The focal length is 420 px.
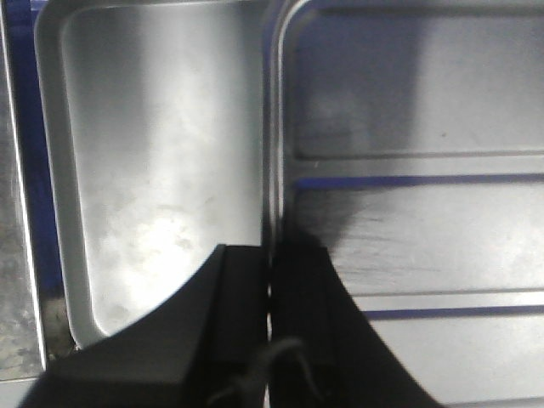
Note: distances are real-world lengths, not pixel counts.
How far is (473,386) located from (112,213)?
228mm

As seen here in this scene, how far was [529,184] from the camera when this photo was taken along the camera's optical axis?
0.135 metres

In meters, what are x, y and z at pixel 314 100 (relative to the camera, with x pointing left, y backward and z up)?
(-0.016, -0.127, 0.026)

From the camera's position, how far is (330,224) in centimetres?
13.5

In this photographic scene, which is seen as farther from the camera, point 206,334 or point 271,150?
point 271,150

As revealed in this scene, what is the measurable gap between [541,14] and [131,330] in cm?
13.6

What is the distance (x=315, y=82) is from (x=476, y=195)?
0.063 meters

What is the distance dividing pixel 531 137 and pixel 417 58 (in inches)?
1.76

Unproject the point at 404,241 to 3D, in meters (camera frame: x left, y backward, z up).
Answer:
(-0.046, -0.137, -0.018)

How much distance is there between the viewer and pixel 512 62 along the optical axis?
0.411 feet

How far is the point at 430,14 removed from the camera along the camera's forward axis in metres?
0.122

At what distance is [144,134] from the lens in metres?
0.282

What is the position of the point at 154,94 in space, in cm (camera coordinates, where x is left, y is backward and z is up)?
(7.2, -28.0, 6.0)

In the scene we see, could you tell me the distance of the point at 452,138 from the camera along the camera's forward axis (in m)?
0.130

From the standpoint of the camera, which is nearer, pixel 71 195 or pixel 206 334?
pixel 206 334

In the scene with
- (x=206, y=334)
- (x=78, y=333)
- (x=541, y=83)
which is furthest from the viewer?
(x=78, y=333)

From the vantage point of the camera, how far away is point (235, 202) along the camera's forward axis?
0.877 ft

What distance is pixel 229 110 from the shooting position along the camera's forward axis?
0.267 metres

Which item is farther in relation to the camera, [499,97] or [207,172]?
[207,172]

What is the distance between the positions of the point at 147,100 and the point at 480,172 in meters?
0.213

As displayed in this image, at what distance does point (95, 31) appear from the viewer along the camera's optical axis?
0.892 feet

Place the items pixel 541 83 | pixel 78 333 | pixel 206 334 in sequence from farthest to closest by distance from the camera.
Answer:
pixel 78 333
pixel 541 83
pixel 206 334

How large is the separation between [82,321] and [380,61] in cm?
25.4
